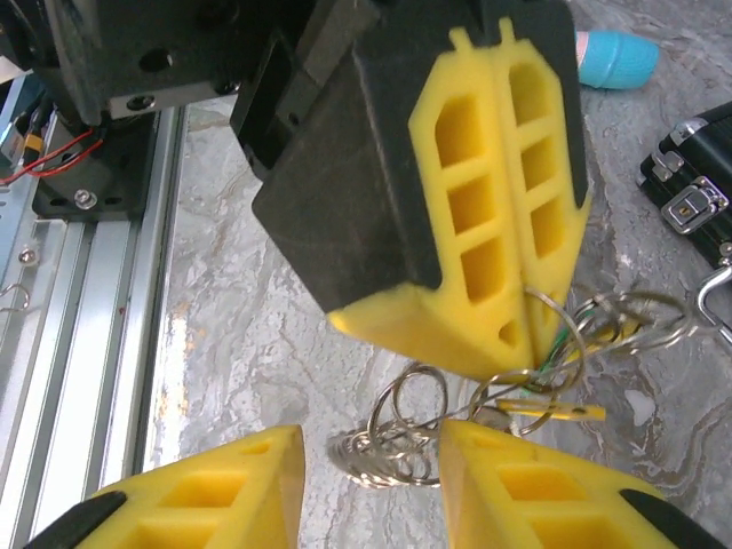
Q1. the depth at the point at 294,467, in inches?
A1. 3.3 in or so.

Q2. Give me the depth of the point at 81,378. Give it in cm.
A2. It's 25.8 cm away.

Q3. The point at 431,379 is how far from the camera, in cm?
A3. 27.4 cm or so.

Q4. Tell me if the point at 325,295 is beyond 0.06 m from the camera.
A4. Yes.

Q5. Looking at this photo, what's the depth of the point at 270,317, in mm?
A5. Looks like 283 mm.

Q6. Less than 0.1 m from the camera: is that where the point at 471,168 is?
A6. Yes.

